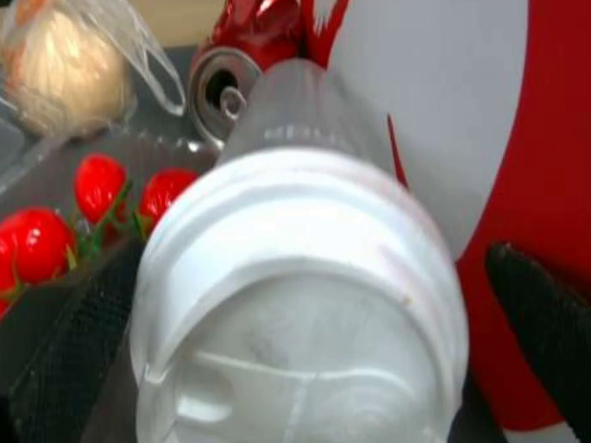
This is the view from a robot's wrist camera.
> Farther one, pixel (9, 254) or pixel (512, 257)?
pixel (9, 254)
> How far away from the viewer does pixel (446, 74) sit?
139 mm
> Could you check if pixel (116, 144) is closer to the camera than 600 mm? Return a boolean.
true
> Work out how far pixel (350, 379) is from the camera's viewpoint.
95 mm
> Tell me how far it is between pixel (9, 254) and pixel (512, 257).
195 mm
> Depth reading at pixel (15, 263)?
177 mm
